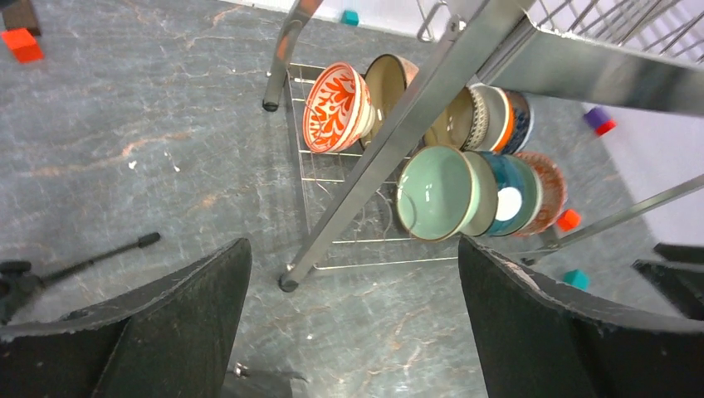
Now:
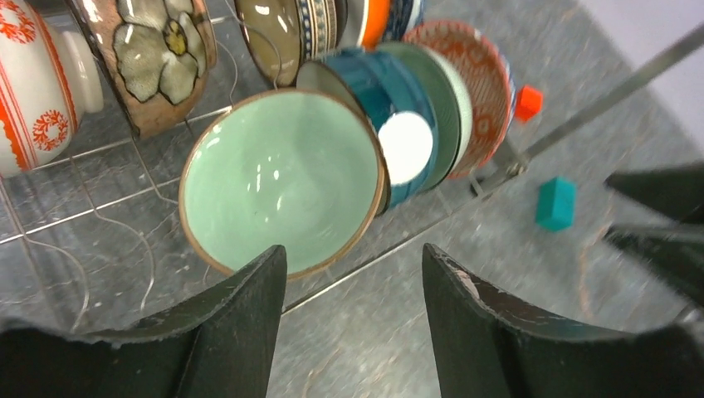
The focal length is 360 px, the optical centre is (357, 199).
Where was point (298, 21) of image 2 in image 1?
[467, 131]
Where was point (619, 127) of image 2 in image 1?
[629, 261]
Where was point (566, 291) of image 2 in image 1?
hidden
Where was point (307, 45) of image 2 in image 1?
[468, 142]
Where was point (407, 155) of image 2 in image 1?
[505, 208]
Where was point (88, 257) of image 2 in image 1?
[316, 204]
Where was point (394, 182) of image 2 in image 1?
[497, 218]
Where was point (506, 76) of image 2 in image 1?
[563, 191]
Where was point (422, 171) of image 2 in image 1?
[510, 219]
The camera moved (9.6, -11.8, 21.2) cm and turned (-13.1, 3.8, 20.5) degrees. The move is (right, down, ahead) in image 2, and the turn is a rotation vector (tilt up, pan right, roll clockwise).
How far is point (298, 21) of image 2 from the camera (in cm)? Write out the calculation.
Match in image 1: (467, 131)
Lens distortion: small
With the camera's turn undone = (467, 131) rotated by (13.1, -3.8, -20.5) degrees = (402, 10)
Disparity in x = 402 - 298 = 104 px
Pixels from centre = 402 - 357 = 45 px
Depth = (focal length * move right - pixels from centre * move ahead) / disparity = (360 * 9.6 - 45 * 21.2) / 104 = (3456 - 954) / 104 = 2502 / 104 = 24.1 cm
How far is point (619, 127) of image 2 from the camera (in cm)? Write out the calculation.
Match in image 1: (629, 261)
Lens distortion: small
With the camera's turn undone = (629, 261) rotated by (13.1, -3.8, -20.5) degrees = (588, 87)
Disparity in y = 87 - 127 = -40 px
Pixels from centre = 87 - 199 = -112 px
Depth = (focal length * move down - pixels from centre * move ahead) / disparity = (360 * (-11.8) - (-112) * 21.2) / (-40) = (-4248 - (-2374.4)) / (-40) = -1873.6 / (-40) = 46.8 cm
